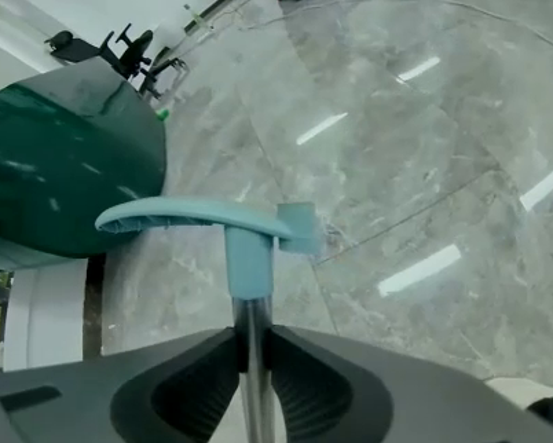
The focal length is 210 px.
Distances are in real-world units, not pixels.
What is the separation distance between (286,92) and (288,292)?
0.606m

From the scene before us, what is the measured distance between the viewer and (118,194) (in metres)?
0.595

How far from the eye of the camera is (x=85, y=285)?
74.7 centimetres

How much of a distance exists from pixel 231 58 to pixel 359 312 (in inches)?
52.88

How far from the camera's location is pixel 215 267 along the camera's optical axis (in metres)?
0.505

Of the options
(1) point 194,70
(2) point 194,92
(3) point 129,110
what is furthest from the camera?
(1) point 194,70

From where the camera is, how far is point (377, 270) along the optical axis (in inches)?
13.35

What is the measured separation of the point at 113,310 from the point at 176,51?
126.44 inches

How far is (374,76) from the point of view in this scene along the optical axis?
483mm

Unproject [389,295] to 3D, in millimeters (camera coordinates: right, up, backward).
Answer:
(190, -119, -315)

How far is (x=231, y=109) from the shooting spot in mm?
756

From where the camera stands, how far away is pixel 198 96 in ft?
3.274

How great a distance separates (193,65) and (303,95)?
4.630 ft

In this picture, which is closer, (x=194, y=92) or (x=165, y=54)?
(x=194, y=92)

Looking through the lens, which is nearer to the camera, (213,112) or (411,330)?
(411,330)

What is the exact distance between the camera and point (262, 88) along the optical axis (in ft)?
2.321

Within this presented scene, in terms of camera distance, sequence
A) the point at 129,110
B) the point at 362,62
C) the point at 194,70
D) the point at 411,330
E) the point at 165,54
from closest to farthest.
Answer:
the point at 411,330 → the point at 362,62 → the point at 129,110 → the point at 194,70 → the point at 165,54

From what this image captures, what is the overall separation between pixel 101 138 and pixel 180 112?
25.50 inches

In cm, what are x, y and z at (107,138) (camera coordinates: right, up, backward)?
(-55.0, 28.6, -53.8)

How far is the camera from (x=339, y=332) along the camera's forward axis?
1.076 feet

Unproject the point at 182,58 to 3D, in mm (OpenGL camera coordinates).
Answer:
(-967, 1781, -1789)

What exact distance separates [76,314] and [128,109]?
985mm

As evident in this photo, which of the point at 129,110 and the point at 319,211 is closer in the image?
the point at 319,211
